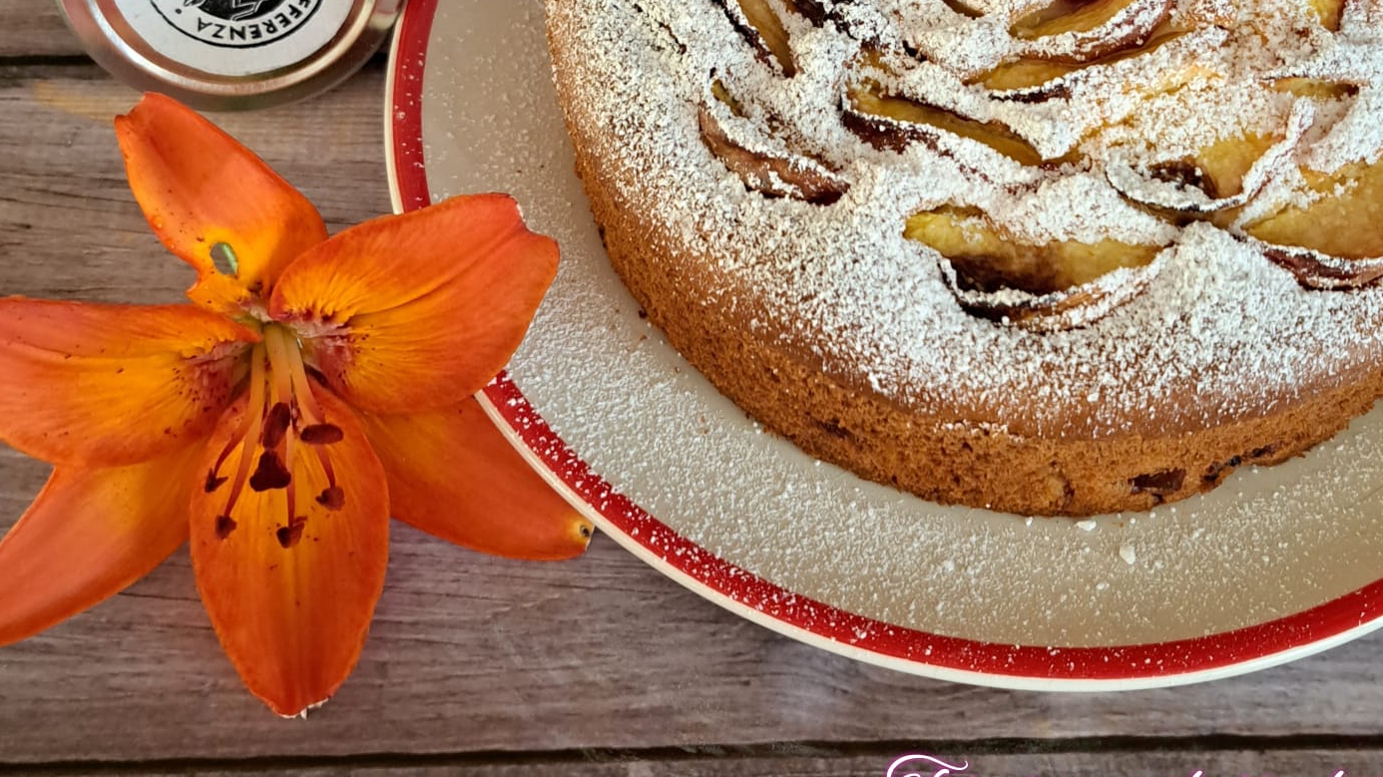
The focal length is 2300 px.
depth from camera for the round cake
approximately 46.3 centimetres

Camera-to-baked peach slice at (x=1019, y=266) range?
approximately 45.4 centimetres

